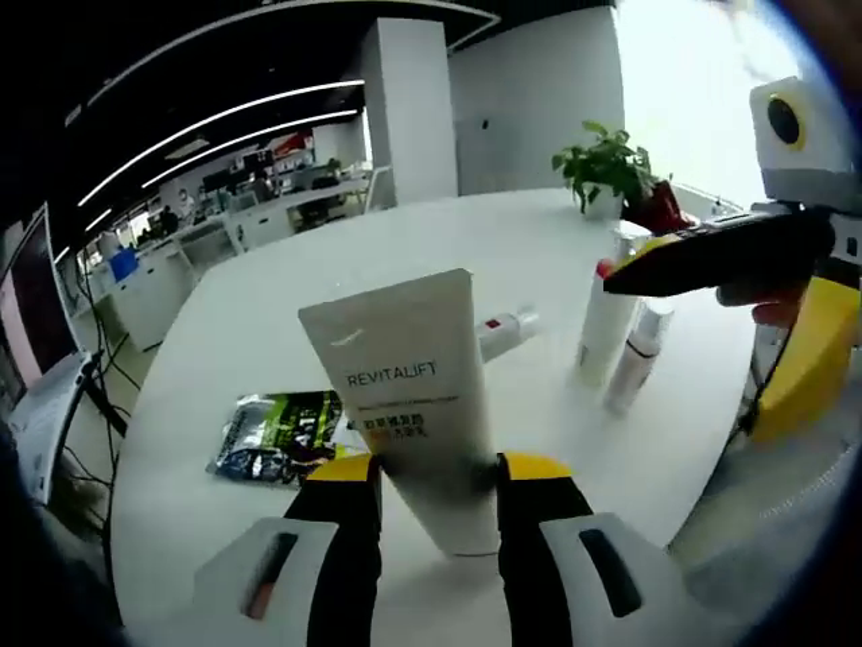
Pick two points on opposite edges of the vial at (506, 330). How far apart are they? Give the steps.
Real span ≈ 4.2 cm
Endpoints: (499, 316), (515, 347)
Span in the image = √((515 − 499)² + (347 − 316)²) = 35 px
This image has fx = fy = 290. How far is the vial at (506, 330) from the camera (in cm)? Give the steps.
Depth = focal length × real span / span in the image = 290 × 4.2 / 35 = 34.8 cm
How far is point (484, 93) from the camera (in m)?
2.500
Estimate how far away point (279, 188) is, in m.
3.238
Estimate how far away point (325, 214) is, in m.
3.127
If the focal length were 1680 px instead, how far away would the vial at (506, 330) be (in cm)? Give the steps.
Depth = focal length × real span / span in the image = 1680 × 4.2 / 35 = 201.6 cm
